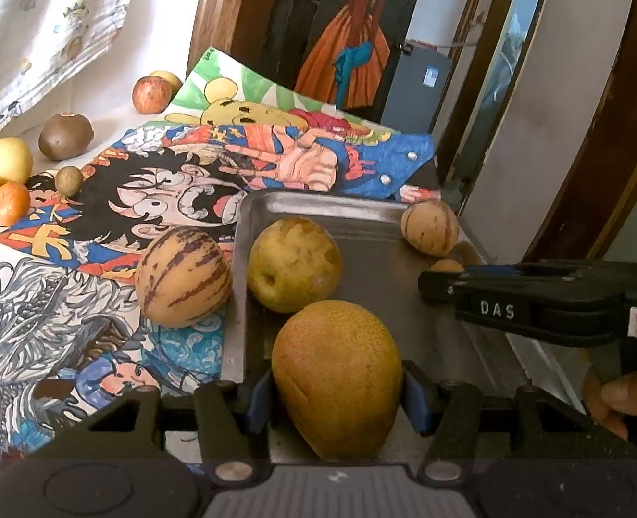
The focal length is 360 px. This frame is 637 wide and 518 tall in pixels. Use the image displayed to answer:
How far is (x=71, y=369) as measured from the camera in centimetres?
13.4

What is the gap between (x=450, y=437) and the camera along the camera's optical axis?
0.067m

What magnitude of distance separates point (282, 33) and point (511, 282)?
0.765 m

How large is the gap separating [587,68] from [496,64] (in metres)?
1.267

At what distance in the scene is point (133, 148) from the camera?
35.0cm

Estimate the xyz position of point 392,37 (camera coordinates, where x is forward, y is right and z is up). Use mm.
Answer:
(1142, 263, 842)

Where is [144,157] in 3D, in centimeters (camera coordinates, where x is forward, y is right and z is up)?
(33.5, -18.5, 10.9)

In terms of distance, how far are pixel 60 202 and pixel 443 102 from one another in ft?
7.816

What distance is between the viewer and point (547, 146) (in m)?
1.006

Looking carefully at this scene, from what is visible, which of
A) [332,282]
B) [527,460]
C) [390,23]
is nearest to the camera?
[527,460]

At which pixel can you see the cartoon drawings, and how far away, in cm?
[181,178], 31.4 cm

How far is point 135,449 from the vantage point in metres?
0.057

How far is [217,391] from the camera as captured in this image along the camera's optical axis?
0.097m

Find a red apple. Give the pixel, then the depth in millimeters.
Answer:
(151,94), 432 millimeters

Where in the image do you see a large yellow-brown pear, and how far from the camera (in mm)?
(337,374), 118 mm

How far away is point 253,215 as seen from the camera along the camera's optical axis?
0.892 ft

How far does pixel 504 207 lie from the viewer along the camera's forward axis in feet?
4.185

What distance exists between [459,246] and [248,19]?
0.536 m

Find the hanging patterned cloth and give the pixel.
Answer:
(38, 29)

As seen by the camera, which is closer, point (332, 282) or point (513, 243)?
point (332, 282)

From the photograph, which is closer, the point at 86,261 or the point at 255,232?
the point at 86,261
